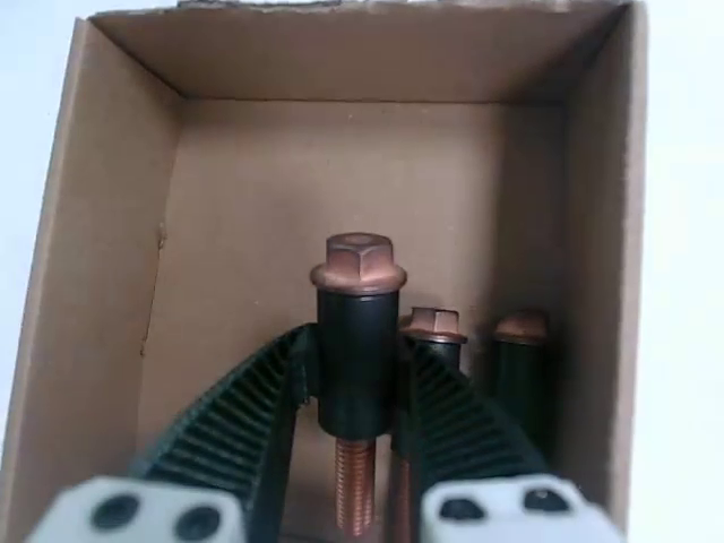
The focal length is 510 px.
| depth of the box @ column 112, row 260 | 170 mm. |
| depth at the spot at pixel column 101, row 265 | 165 mm. |
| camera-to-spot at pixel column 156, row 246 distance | 190 mm. |
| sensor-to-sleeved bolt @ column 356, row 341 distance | 123 mm. |
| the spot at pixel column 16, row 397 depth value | 139 mm. |
